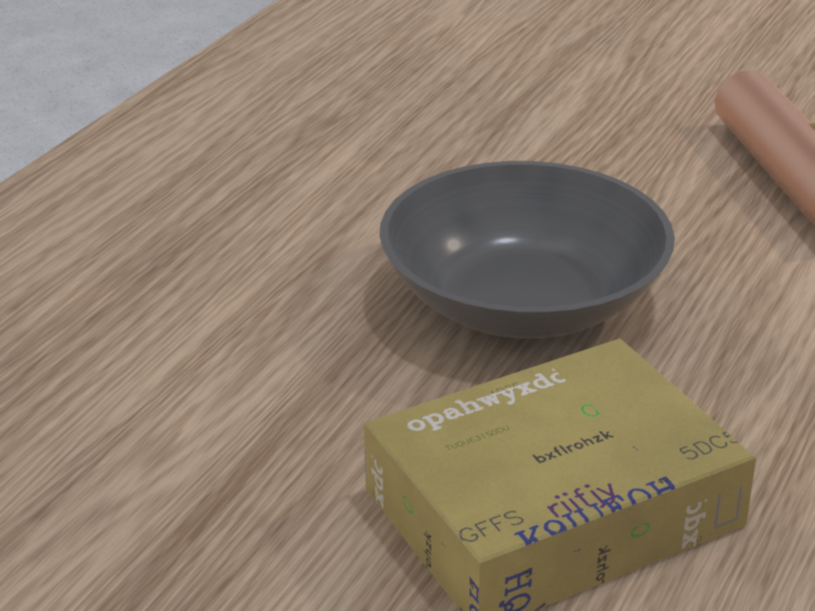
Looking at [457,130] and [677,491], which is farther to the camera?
[457,130]

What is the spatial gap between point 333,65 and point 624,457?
0.35m

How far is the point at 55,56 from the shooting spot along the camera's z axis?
8.131ft

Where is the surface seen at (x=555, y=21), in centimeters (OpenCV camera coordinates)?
(7.5, -14.5, 78.1)

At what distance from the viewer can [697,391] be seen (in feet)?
1.70

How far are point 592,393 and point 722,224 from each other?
0.17 meters

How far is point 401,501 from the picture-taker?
45.1cm

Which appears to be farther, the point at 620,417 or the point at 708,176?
the point at 708,176

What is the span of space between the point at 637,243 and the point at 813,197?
0.08 metres

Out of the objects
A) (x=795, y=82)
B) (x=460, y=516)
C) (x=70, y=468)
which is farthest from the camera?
(x=795, y=82)

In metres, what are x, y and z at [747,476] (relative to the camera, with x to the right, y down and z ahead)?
(0.100, 0.050, 0.449)

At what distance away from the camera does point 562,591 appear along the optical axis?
1.425 feet

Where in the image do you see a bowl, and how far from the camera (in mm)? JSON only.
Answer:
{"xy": [526, 246], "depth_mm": 589}

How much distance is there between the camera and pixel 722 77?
2.376 ft

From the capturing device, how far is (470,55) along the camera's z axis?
0.75 meters

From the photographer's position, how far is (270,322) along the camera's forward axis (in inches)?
21.87

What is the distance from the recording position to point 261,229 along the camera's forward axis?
61.1 cm

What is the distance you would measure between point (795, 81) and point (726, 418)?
269 mm
